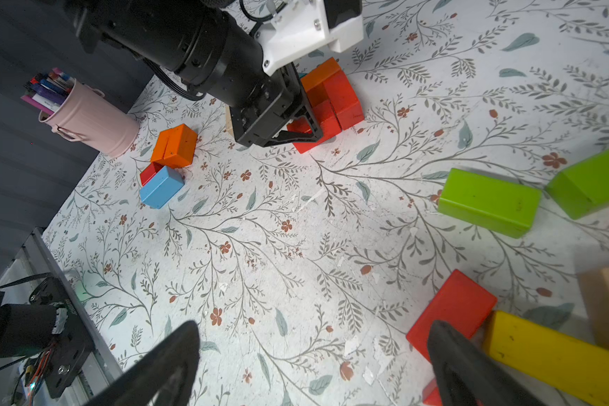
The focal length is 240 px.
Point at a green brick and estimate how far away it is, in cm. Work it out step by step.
Pixel: (489, 202)
Edge pixels: (482, 226), (495, 178)
Span in the image = √((495 − 482)² + (226 − 178)²) = 50 px
Physical span ≈ 3.7 cm
Distance = focal length × physical span ÷ span in the image = 240 × 3.7 ÷ 50 = 17.8 cm
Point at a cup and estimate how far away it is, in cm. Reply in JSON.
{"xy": [89, 118], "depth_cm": 43.2}
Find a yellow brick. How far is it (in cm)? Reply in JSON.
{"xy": [553, 363], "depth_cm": 13.6}
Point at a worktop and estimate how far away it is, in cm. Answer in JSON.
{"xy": [283, 231], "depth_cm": 27.5}
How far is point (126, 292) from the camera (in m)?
0.336
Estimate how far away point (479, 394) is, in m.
0.068
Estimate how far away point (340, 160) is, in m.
0.282
